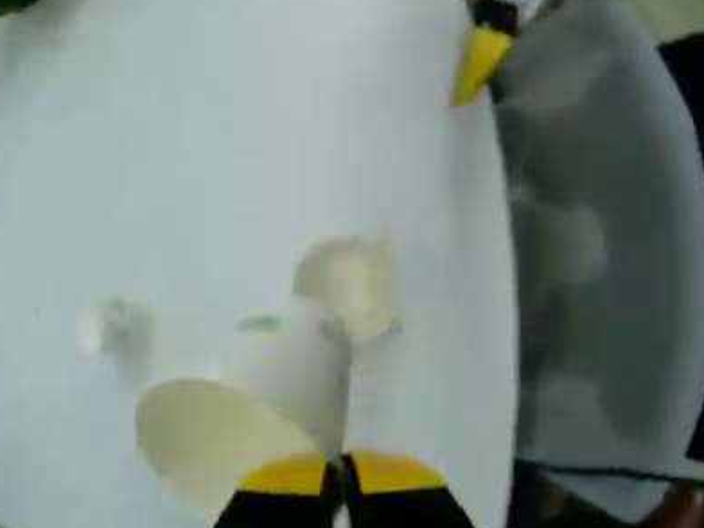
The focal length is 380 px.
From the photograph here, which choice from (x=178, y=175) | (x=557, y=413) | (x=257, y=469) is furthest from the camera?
(x=178, y=175)

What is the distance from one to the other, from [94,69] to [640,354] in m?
0.681

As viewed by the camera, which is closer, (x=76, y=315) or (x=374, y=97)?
(x=374, y=97)

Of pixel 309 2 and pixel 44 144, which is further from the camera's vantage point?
pixel 44 144

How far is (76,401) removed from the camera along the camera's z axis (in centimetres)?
38.9

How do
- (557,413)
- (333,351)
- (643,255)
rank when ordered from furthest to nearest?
(557,413)
(643,255)
(333,351)

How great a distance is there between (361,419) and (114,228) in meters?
0.343

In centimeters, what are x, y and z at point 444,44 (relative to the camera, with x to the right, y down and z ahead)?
(9.7, -22.6, 33.8)

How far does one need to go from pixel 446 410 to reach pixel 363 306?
0.570 ft

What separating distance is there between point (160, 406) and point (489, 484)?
1.255ft

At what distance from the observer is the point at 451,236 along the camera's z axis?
344 millimetres

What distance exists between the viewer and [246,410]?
8.9 cm

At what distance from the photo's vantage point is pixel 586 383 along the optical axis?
0.989 ft

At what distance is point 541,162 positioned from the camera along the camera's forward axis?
33.1 centimetres

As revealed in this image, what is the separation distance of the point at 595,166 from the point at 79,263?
1.822ft

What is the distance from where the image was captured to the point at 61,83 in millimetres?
379

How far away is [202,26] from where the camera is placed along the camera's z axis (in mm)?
359

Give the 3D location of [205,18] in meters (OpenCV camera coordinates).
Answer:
(-0.165, -0.292, 0.358)

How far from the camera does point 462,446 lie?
13.75 inches

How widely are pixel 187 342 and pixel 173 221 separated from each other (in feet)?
0.419

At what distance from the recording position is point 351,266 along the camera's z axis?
25.0 cm

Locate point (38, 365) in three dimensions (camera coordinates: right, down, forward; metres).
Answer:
(-0.445, 0.137, 0.395)

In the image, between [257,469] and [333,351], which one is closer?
[257,469]
